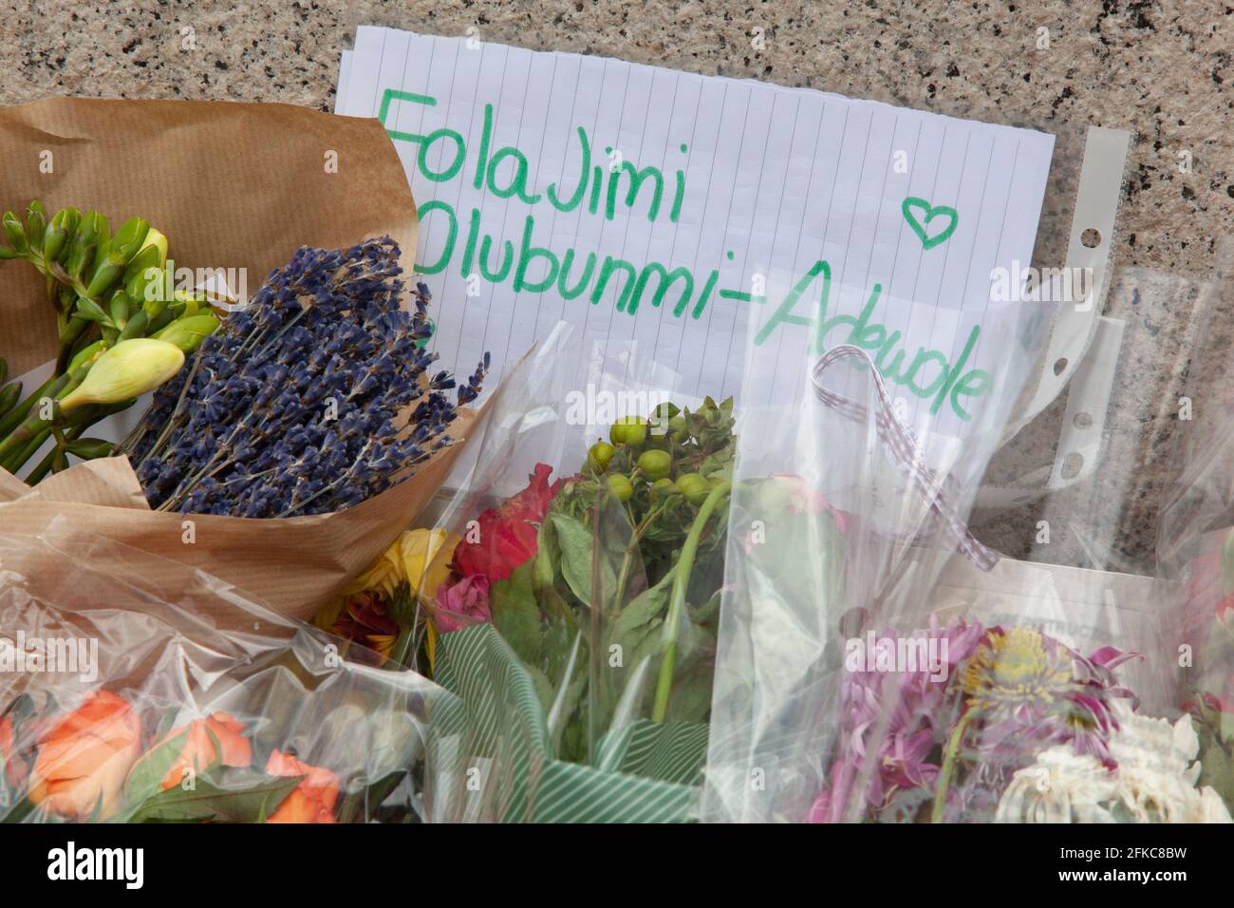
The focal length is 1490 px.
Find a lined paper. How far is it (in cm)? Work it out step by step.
Location: (720, 220)
Edges: (336, 106), (1037, 314)
Size in pixels = sqrt((1037 - 336)**2 + (314 - 106)**2) = 731 px
Real size ~ 32.4 cm
Depth = focal length * real size / size in pixels = 1490 * 32.4 / 731 = 66.0 cm
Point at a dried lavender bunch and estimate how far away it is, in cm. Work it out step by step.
Location: (303, 395)
Edges: (147, 497), (426, 314)
Size in pixels = sqrt((426 - 147)**2 + (497 - 314)**2) = 334 px
Real size ~ 12.6 cm
Depth = focal length * real size / size in pixels = 1490 * 12.6 / 334 = 56.2 cm
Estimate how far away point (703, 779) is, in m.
0.47
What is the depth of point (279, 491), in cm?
54.6
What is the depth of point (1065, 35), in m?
0.65
